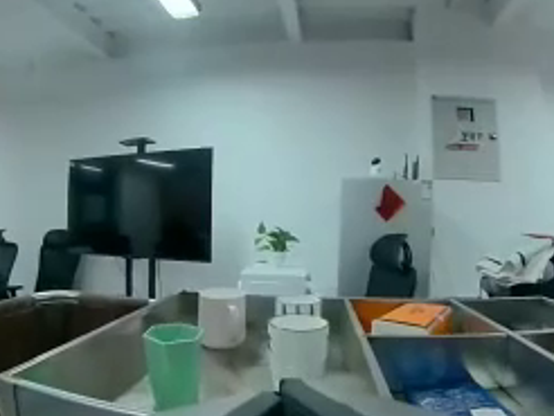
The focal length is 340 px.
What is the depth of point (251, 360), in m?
0.50
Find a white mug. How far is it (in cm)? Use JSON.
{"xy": [219, 309], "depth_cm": 53.6}
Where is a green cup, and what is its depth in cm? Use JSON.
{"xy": [170, 345], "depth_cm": 33.3}
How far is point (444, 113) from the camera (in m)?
2.04
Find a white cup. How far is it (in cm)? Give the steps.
Pixel: (300, 336)
Opposite edges: (271, 350), (327, 350)
Span in pixels = 327 - 271 = 56 px
True span: about 6.9 cm
Distance = focal length * true span / span in pixels = 340 * 6.9 / 56 = 41.9 cm
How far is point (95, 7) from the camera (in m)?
2.17
